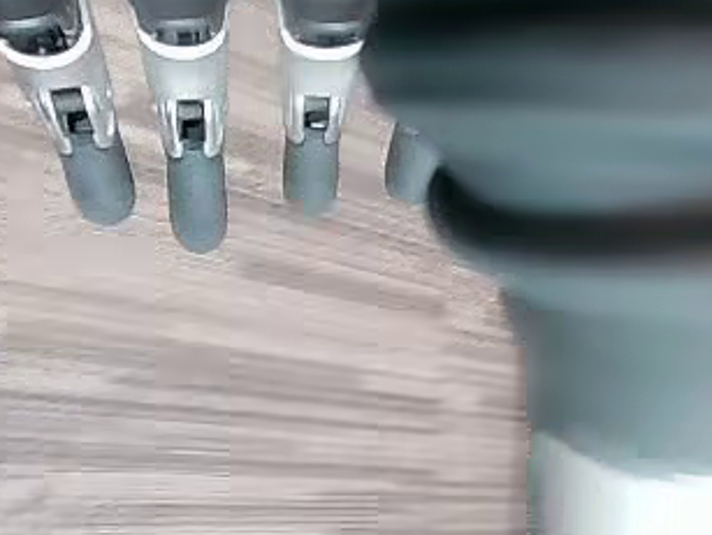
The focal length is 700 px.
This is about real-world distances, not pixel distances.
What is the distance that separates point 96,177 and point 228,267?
0.524 metres

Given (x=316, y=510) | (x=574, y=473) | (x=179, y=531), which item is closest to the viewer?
(x=574, y=473)

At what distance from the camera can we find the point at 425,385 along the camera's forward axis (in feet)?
2.723

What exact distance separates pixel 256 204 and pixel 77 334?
8.92 inches

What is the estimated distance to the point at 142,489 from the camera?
58.7cm

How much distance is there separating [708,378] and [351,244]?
28.11 inches

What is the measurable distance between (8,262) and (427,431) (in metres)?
0.506

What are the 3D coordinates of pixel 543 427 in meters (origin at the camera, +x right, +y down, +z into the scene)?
(0.021, 0.018, 0.082)

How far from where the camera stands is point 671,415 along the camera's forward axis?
0.069 metres

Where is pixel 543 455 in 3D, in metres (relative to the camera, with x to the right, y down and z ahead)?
(0.022, 0.022, 0.084)

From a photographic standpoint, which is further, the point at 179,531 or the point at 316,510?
the point at 316,510

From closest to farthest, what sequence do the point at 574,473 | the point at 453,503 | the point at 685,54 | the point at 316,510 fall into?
1. the point at 685,54
2. the point at 574,473
3. the point at 316,510
4. the point at 453,503

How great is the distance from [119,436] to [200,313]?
0.138 m

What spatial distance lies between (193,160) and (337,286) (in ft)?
1.988

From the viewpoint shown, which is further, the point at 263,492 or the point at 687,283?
the point at 263,492

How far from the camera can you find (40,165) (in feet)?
1.824

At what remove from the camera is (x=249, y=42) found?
716 millimetres

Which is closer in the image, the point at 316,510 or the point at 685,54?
the point at 685,54

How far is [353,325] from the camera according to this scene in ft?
2.520

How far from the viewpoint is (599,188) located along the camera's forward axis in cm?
6.0

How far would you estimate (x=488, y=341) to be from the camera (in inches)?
35.64

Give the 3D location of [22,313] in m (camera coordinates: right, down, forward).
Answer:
(-0.271, 0.036, 0.531)

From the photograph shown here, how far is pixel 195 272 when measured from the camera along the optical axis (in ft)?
2.120
